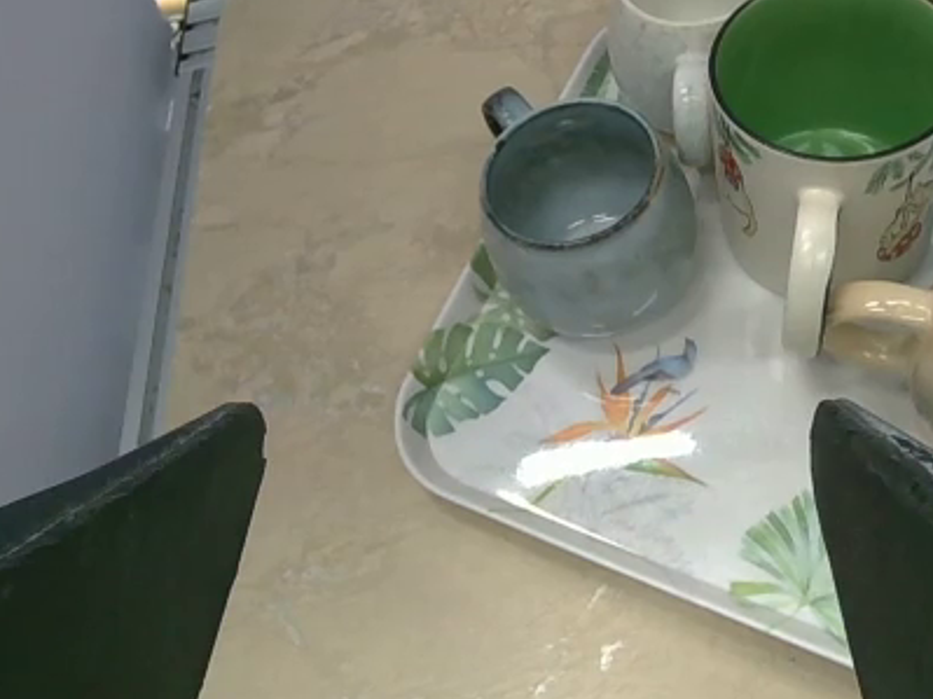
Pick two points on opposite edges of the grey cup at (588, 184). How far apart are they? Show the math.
Real size ~ 10.5 cm
Edge pixels: (588, 101), (588, 335)
Apparent size = 335 - 101 = 234 px
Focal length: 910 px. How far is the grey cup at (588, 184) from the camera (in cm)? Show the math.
Distance = focal length * real size / apparent size = 910 * 10.5 / 234 = 40.8 cm
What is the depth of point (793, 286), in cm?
33.9
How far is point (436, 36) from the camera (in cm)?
57.9
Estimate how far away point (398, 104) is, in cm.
55.3
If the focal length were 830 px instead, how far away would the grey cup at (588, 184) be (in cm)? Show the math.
Distance = focal length * real size / apparent size = 830 * 10.5 / 234 = 37.2 cm
